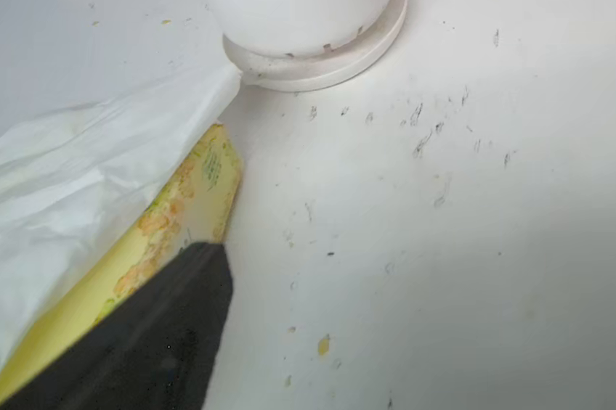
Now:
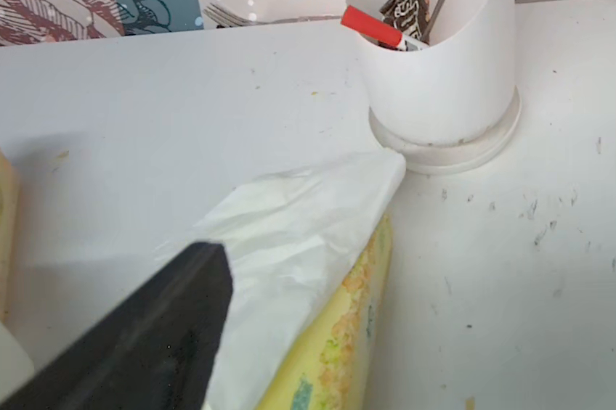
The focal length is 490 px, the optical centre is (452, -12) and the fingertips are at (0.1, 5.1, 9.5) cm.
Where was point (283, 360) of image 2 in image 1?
[24, 334]
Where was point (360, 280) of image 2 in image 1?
[164, 218]
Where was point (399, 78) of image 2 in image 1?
out of view
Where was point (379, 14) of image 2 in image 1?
out of view
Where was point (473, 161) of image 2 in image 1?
[347, 69]
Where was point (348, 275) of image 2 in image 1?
[144, 214]
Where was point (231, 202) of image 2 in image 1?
[0, 147]
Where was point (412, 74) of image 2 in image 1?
out of view
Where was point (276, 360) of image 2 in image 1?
[9, 337]
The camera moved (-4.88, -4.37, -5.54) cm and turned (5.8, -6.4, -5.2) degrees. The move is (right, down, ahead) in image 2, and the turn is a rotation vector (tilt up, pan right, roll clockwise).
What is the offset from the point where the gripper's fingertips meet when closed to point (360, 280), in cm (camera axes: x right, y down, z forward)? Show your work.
In image 1: (164, 218)
Lens distortion: small
With the camera's turn undone = (164, 218) rotated by (-5.8, 6.4, 5.2) degrees = (200, 240)
Parallax in x = 200 − 360 = -160 px
Pixels from centre = 200 − 452 = -252 px
Depth = (focal length × move right − pixels from centre × move ahead) / parallax = (490 × (-4.88) − (-252) × (-5.54)) / (-160) = (-2391.2 − 1396.08) / (-160) = -3787.28 / (-160) = 23.7 cm
Right of the camera ≈ -4.5 cm
Down from the camera ≈ 13.2 cm
From the fingertips = (right, down, depth) − fingertips = (-4.5, 13.2, 23.7) − (0.1, 5.1, 9.5) = (-4.6, 8.1, 14.2) cm
Is that point where the fingertips would close? no
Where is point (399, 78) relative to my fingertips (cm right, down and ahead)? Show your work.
In image 1: out of view, so can't triangulate
Estimated depth ≈ 30.3 cm
Right of the camera ≈ -3.3 cm
Down from the camera ≈ 5.2 cm
From the fingertips = (right, down, depth) − fingertips = (-3.3, 5.2, 30.3) − (0.1, 5.1, 9.5) = (-3.4, 0.1, 20.8) cm
Is that point where the fingertips would close? no
